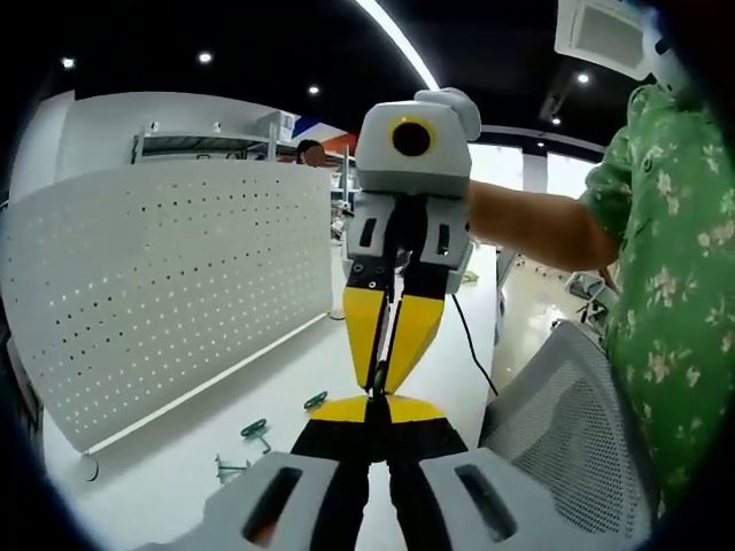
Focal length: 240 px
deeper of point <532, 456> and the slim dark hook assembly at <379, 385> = point <532, 456>
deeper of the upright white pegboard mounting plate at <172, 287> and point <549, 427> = upright white pegboard mounting plate at <172, 287>
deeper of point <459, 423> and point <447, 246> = point <459, 423>
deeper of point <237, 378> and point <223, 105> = point <223, 105>
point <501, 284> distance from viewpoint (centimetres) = 89.9
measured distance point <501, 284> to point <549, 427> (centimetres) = 80.6
